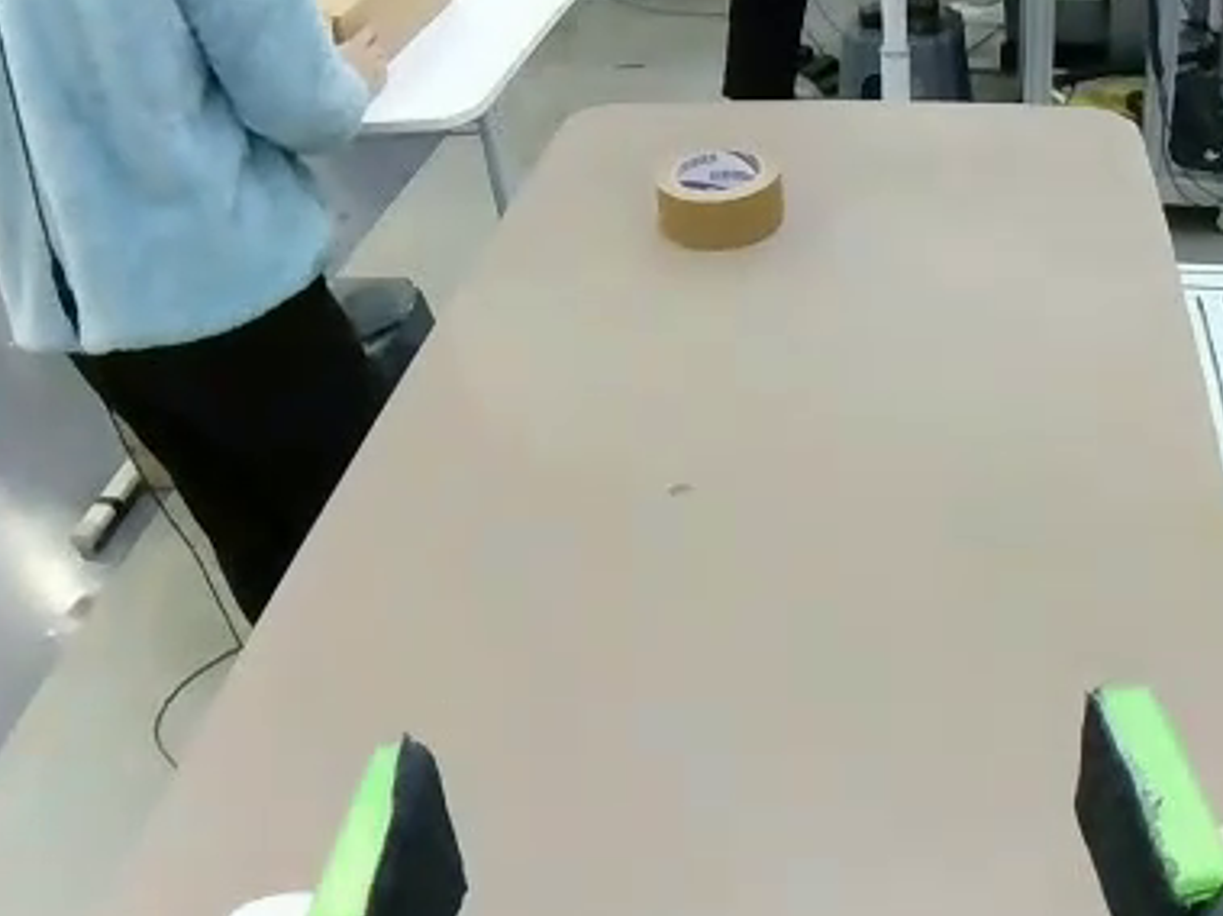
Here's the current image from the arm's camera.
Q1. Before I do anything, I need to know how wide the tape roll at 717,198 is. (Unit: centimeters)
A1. 10.4 centimeters

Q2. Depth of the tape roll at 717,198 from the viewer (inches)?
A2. 37.8 inches

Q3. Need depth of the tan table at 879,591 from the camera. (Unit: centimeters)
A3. 67.0 centimeters

